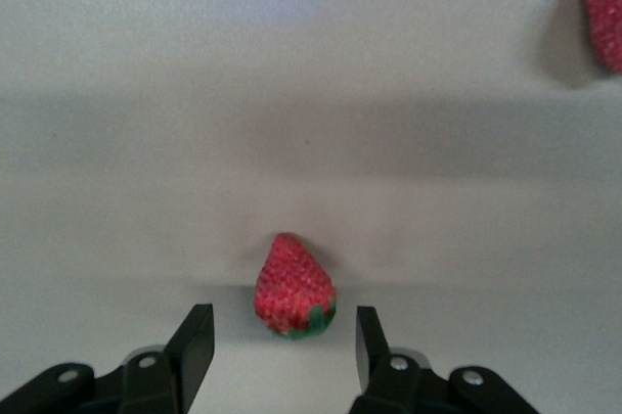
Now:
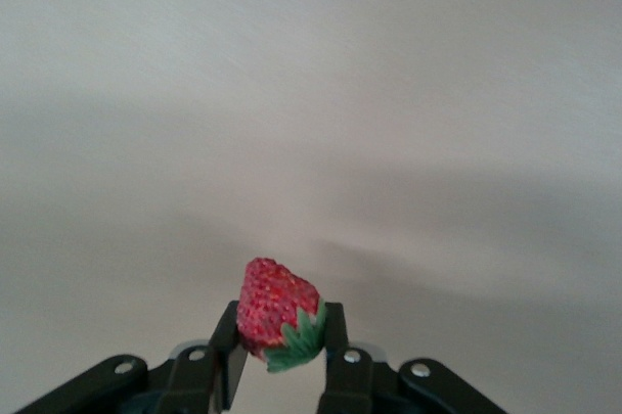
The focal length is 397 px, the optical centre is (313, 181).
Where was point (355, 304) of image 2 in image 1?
out of view
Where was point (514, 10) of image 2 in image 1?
out of view
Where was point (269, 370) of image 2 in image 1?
moved
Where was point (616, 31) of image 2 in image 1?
out of view
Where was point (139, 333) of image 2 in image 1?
[18, 106]
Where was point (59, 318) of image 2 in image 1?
out of view
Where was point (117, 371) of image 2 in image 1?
on the gripper
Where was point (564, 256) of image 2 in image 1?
out of view
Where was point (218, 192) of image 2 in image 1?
out of view
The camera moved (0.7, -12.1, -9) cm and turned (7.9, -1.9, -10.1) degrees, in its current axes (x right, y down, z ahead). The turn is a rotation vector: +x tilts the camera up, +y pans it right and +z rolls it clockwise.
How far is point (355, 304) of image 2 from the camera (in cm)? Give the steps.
Same point in image 1: out of view, so can't triangulate
Depth by eye ≈ 22.5 cm
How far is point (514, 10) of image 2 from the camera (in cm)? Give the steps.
Same point in image 1: out of view, so can't triangulate
Depth by eye ≈ 19.0 cm
